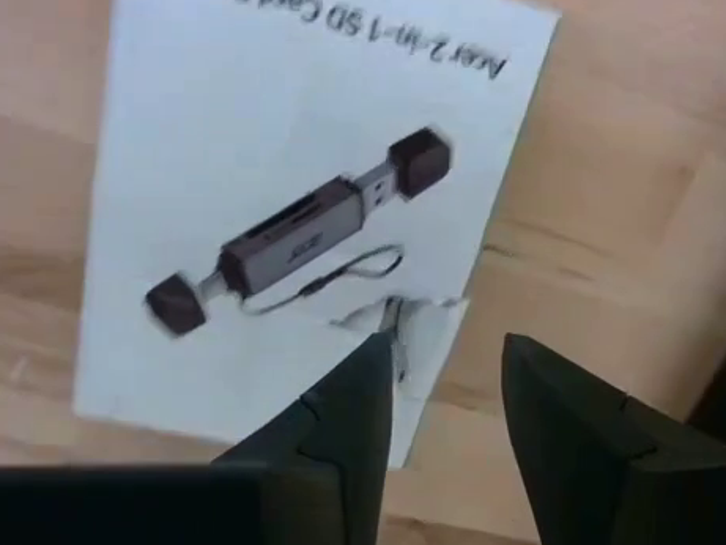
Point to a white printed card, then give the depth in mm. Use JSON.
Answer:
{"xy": [301, 197], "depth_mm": 122}

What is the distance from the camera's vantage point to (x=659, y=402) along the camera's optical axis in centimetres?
15.0

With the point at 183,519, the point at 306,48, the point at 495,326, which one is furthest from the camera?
the point at 495,326

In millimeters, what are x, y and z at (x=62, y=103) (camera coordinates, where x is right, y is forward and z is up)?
(-66, 120, 38)

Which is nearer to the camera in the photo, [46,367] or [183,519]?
[183,519]

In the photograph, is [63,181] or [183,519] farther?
[63,181]

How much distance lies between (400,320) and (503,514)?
8.5 cm

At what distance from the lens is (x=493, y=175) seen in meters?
0.118

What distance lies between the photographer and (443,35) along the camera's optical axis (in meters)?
0.109

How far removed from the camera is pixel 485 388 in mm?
148

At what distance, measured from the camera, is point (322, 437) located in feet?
0.212

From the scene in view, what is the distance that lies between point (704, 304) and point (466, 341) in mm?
68

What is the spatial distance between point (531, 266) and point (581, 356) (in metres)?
0.033

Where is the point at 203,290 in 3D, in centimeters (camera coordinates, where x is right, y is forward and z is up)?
(-3.9, 13.2, -0.4)

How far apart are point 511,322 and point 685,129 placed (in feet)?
0.213

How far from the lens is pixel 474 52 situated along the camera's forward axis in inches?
4.30

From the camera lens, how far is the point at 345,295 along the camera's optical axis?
13.1 centimetres

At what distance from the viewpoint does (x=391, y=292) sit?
0.428 feet
